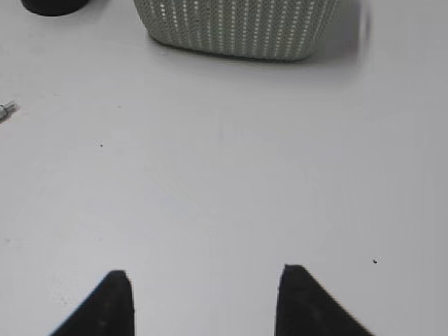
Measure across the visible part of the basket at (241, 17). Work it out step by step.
True span ≈ 17.6 cm
Opposite edges: (140, 18), (332, 18)
Apparent span = 332 - 140 = 192 px
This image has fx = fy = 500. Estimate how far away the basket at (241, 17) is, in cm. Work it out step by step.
Depth = focal length * true span / apparent span = 500 * 17.6 / 192 = 45.8 cm
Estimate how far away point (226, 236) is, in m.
0.376
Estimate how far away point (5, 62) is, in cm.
48.7
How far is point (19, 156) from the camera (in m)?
0.422
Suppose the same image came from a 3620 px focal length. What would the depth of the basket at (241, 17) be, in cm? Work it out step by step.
Depth = focal length * true span / apparent span = 3620 * 17.6 / 192 = 331.8 cm
